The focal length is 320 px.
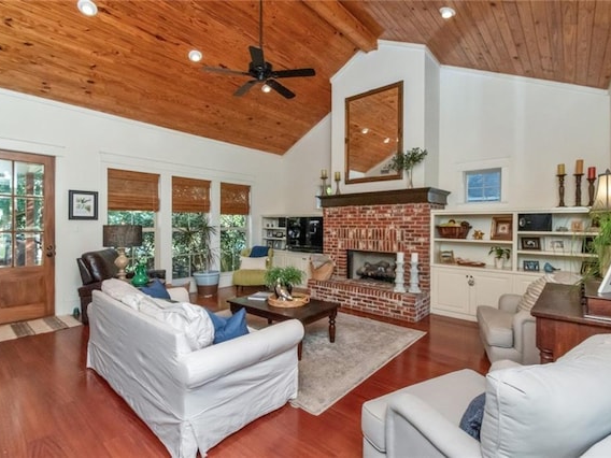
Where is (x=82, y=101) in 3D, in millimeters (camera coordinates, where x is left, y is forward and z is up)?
(3139, 4619, 1795)

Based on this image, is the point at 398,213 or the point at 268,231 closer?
the point at 398,213

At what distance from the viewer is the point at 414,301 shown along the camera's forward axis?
4.28 metres

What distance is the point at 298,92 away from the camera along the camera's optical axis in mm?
5749

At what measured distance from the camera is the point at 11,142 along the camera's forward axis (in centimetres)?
416

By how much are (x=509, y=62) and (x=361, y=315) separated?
12.4 feet

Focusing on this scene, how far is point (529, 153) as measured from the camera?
4264 mm

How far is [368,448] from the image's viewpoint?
1.57m

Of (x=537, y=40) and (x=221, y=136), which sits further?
(x=221, y=136)

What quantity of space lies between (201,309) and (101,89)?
4.07 metres

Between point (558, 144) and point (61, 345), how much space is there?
6.28m

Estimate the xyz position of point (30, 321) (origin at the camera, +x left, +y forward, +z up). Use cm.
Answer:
(354, 423, -120)

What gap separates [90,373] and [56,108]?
12.1 feet

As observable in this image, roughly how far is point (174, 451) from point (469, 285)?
383 cm

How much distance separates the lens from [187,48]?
424 centimetres

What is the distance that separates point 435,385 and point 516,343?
1388mm

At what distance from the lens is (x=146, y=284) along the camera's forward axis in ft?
13.3

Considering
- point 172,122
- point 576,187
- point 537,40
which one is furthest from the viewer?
point 172,122

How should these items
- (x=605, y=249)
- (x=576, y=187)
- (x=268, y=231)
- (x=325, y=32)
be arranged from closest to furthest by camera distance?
1. (x=605, y=249)
2. (x=576, y=187)
3. (x=325, y=32)
4. (x=268, y=231)

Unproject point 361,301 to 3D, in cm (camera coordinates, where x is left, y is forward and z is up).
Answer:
(-85, 483, -109)

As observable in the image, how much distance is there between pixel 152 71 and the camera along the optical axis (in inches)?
175

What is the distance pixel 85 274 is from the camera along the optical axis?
4.31 metres

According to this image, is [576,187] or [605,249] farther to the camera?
[576,187]
